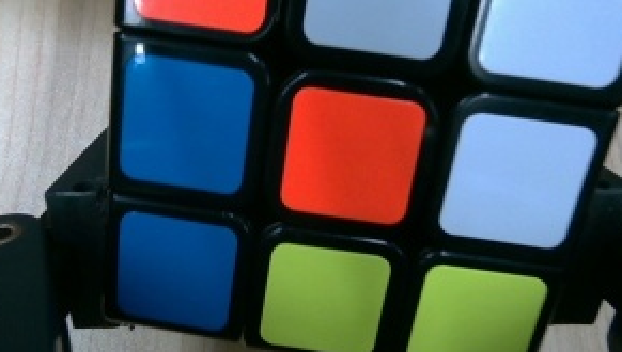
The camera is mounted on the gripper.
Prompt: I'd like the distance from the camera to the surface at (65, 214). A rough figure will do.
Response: 6 cm

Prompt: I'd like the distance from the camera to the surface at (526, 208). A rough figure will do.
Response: 5 cm

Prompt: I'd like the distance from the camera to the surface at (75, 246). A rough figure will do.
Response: 6 cm

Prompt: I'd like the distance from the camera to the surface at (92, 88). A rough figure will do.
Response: 12 cm

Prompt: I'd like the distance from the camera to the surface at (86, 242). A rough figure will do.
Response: 6 cm

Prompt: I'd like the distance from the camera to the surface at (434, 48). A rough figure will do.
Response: 4 cm

